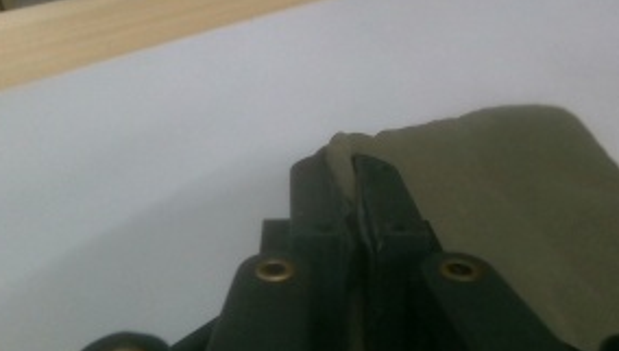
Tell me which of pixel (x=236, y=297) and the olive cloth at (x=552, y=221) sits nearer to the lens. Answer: Closer: pixel (x=236, y=297)
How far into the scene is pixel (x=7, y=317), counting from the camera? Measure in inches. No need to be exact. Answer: Close to 6 in.
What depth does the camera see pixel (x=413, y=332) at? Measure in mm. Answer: It's roughly 79 mm from the lens.
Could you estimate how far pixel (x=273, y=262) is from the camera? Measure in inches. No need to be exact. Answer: Close to 3 in.
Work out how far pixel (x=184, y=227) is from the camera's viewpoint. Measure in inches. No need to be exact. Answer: It's roughly 8 in from the lens.
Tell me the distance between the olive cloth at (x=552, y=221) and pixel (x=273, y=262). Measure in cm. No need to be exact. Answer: Around 17 cm, point to point.
